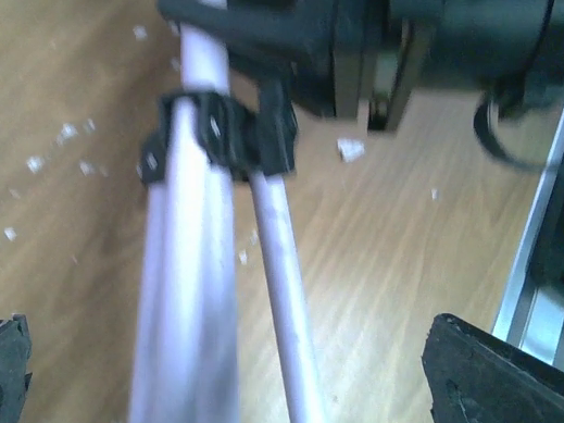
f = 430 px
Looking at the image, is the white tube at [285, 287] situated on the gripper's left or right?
The answer is right.
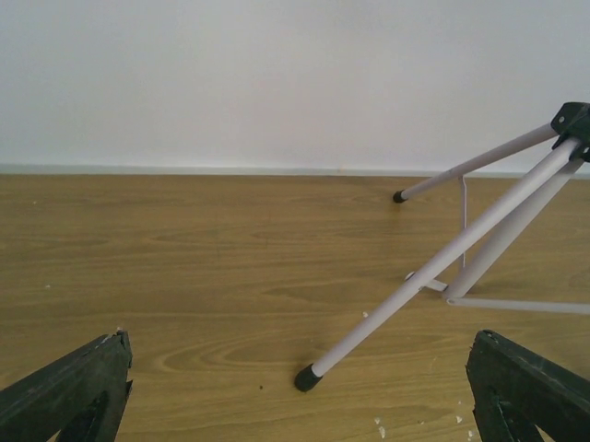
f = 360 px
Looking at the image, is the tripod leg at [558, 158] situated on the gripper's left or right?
The answer is right.
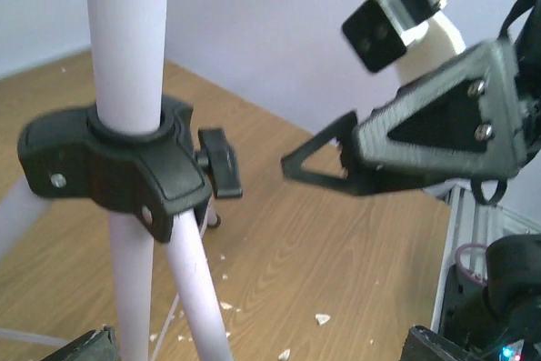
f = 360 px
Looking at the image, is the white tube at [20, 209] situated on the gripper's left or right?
The answer is left.
